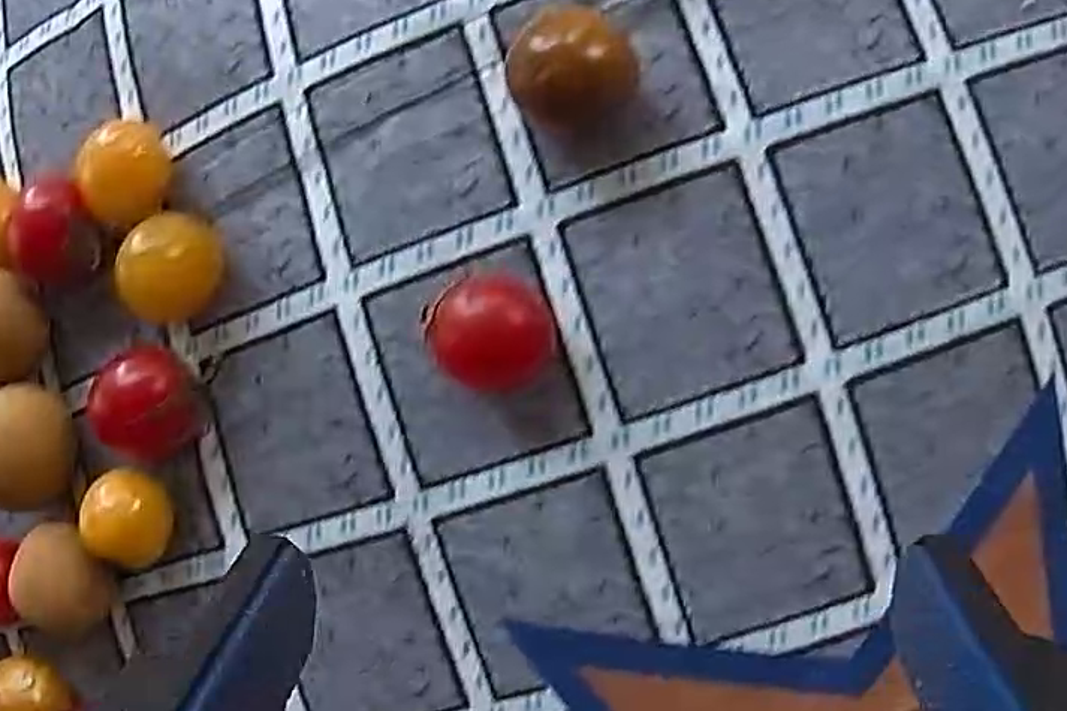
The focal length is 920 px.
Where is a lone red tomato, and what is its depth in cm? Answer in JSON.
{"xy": [493, 334], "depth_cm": 14.8}
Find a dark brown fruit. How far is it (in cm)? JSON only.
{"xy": [572, 62], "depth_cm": 14.6}
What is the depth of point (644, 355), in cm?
15.8
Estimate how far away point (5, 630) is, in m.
0.18
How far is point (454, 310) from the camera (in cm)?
14.8
